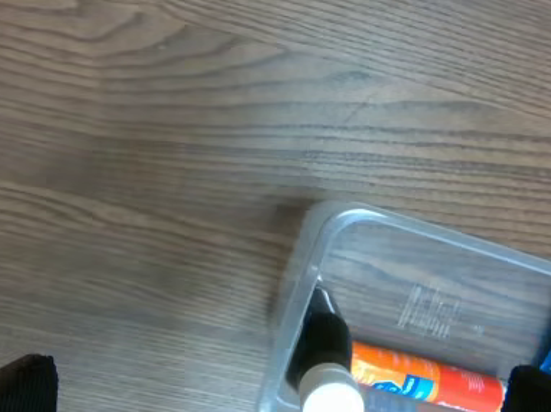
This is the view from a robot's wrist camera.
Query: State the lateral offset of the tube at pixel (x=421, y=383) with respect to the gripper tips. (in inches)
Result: 3.8 in right
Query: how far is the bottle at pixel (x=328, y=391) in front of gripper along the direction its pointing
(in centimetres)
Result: approximately 9.0 cm
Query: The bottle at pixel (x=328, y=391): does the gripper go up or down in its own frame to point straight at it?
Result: down
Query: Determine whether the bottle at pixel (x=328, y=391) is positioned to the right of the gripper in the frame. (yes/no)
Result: yes
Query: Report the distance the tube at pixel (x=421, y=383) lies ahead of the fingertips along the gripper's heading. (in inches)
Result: approximately 6.5 in
